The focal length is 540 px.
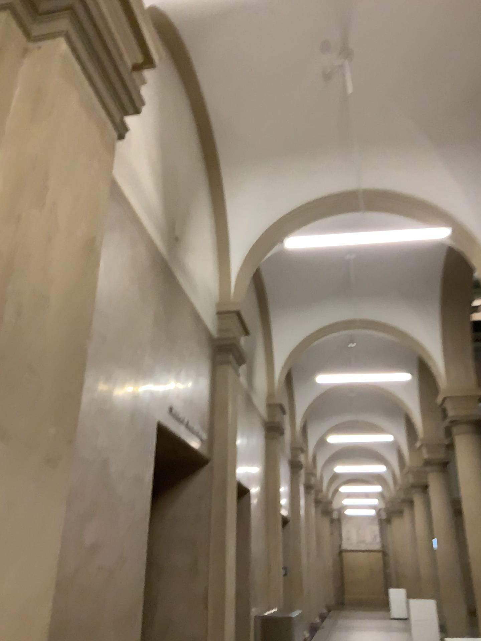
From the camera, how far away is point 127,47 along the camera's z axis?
127 inches

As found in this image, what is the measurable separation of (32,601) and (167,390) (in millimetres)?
2706

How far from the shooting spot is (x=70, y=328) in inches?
94.5

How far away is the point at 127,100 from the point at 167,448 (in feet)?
9.44

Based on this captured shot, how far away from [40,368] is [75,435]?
0.81m

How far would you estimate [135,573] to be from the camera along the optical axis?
388cm

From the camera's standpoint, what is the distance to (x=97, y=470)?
334 centimetres

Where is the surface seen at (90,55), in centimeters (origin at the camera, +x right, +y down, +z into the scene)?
(-78, -137, 280)

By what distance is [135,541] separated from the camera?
3.91 m

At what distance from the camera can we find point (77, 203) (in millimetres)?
2562

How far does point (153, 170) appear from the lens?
467cm

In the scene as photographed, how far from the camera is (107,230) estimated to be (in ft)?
12.5

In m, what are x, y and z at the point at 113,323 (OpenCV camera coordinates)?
(-0.89, 0.03, 3.72)

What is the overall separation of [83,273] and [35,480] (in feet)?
3.17

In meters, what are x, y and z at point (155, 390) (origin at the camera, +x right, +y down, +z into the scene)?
(-0.70, 0.59, 4.41)

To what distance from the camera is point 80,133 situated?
265cm
